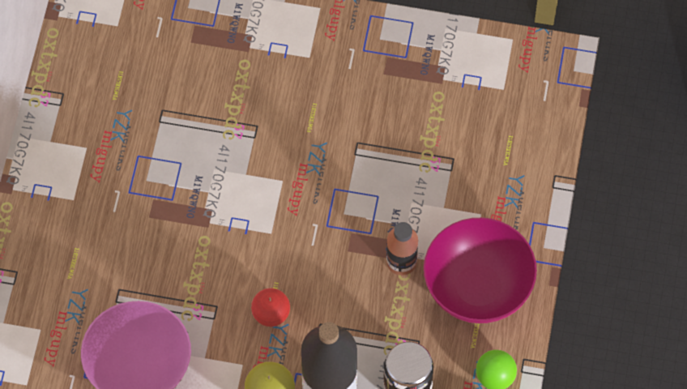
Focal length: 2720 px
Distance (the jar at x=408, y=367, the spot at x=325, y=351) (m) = 0.23
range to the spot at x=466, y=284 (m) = 4.54
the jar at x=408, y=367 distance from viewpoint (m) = 4.38
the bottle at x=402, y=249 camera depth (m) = 4.47
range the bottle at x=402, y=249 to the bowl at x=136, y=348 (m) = 0.47
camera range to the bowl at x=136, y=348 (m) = 4.49
